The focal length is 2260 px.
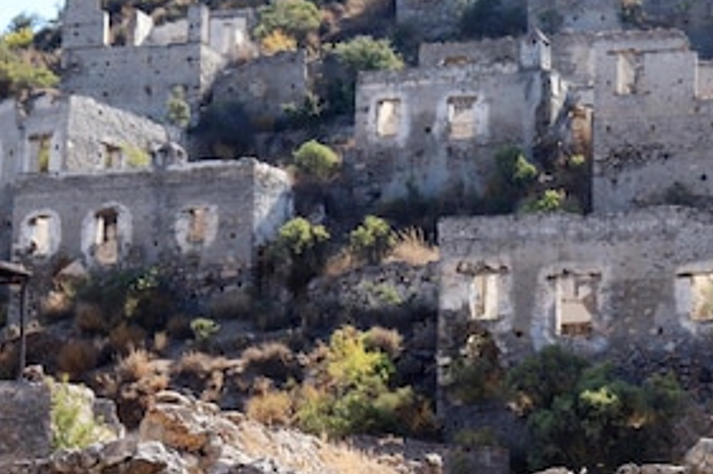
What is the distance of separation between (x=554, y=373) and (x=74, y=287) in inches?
457

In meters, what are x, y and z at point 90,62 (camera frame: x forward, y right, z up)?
(54.17, -6.36, 4.18)

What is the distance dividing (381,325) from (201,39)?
57.1 ft

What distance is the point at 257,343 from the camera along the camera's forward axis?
128 feet

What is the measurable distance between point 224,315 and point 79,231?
3.93 meters

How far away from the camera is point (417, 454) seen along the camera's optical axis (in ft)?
101

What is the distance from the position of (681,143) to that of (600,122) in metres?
1.62

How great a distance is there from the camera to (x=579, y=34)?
166ft

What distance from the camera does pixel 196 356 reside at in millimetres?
38535

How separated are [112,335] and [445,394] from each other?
25.5 feet

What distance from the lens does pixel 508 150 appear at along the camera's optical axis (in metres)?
43.8

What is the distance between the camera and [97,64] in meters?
54.1

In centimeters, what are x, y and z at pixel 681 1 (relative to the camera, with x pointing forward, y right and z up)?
(5421, 782, 568)

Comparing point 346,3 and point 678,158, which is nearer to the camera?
point 678,158

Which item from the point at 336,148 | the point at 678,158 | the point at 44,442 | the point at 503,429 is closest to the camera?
the point at 44,442

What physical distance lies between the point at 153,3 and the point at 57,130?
18228 mm

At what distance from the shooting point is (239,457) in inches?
354

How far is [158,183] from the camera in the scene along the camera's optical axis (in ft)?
142

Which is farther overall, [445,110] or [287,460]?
[445,110]

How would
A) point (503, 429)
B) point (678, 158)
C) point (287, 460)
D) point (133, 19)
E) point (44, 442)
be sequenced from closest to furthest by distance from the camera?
point (287, 460)
point (44, 442)
point (503, 429)
point (678, 158)
point (133, 19)

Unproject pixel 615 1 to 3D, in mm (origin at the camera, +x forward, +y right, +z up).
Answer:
(54693, 6279, 5726)

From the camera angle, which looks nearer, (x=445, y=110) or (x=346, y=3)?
(x=445, y=110)

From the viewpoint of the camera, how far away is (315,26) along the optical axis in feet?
189
